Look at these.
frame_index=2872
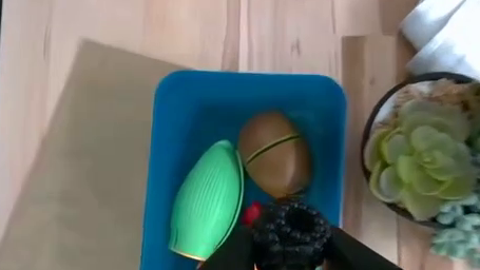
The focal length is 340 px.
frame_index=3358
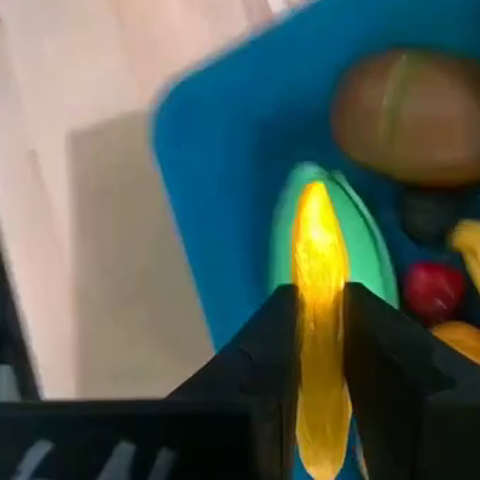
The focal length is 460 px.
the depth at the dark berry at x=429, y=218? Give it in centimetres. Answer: approx. 17.1 cm
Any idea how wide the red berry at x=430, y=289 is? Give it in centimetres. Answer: approx. 2.2 cm
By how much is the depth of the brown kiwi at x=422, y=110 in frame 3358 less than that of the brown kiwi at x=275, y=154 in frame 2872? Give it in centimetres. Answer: 8.9 cm
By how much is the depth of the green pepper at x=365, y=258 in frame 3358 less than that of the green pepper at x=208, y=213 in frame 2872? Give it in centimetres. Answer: 7.6 cm
